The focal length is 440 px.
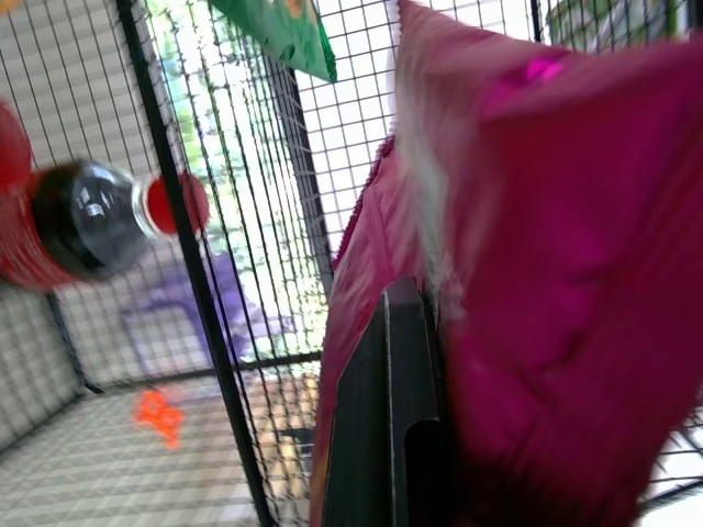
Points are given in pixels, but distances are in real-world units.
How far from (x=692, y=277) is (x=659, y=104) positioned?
0.055 feet

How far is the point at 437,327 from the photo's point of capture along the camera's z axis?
0.07 metres

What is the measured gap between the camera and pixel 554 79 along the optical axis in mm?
49

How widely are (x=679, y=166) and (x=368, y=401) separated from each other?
0.159ft

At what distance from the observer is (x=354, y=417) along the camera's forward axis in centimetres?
6.5

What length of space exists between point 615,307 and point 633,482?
2.2cm

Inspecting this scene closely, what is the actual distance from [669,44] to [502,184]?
0.02 m

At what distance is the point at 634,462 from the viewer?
49mm

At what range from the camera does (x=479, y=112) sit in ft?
0.18

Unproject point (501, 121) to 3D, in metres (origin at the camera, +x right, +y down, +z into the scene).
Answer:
(0.018, -0.016, 0.051)

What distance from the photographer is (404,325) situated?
74mm

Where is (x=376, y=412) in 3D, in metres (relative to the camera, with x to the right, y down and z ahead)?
(0.005, 0.022, 0.064)

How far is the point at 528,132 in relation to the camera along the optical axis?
1.88 inches

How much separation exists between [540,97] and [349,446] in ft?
0.17

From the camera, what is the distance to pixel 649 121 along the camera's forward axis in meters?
0.04

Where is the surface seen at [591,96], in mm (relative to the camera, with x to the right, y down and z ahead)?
(24, -16, 42)

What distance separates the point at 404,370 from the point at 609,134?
4.1cm

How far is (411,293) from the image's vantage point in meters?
0.08
